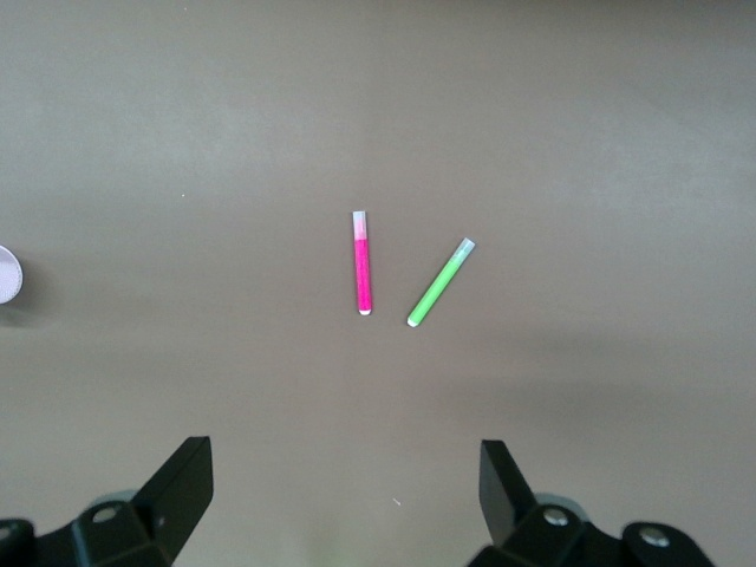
1. From the green pen at x=444, y=277, is the gripper toward the right or left edge of the image?
left
2. How do I get the green pen at x=444, y=277 to the location of the magenta-pink pen at x=358, y=217? Answer in camera directions: left/right, up/down, forward/back. In cm, please. Count left and down and forward as positive.
+11.0, -7.5, -0.5
